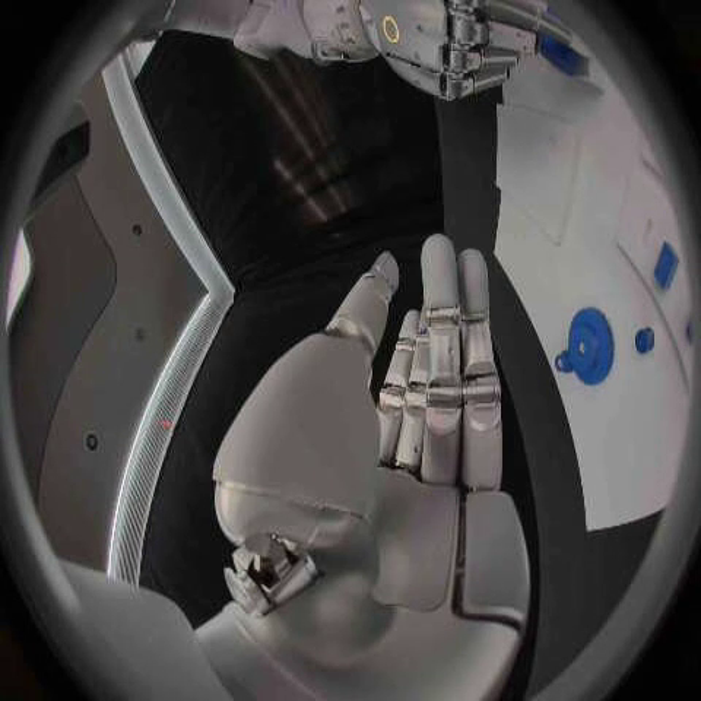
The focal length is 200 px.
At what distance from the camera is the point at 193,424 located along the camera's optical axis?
1.137m

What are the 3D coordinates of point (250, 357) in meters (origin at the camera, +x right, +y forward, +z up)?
(-0.681, 1.213, -0.031)

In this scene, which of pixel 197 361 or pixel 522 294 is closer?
pixel 522 294

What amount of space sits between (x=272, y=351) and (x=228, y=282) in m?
1.055

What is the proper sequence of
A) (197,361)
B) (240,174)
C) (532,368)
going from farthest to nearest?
(197,361), (240,174), (532,368)

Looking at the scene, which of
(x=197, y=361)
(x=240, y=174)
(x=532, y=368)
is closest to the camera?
(x=532, y=368)

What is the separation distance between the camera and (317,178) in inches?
40.34

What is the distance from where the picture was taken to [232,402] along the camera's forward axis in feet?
3.588

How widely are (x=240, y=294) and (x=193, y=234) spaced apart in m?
0.648

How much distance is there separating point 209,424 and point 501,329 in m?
1.523

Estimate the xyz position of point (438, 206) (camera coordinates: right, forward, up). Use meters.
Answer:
(0.498, 0.992, 0.678)

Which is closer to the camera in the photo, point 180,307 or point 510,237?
point 510,237

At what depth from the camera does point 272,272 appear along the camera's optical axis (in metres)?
1.595

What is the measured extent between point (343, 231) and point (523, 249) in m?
1.198

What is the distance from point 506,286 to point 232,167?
159.0 centimetres

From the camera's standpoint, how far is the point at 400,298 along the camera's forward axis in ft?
3.181

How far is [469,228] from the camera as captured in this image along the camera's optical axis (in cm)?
43.7

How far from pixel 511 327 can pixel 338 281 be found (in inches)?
41.81

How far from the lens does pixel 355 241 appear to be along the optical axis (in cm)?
128.5

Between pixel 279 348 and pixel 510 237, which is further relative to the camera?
pixel 279 348

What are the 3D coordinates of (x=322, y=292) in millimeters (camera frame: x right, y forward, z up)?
(-202, 1236, 297)

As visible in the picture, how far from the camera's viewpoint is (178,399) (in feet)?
3.993

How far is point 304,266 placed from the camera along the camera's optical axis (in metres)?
1.470
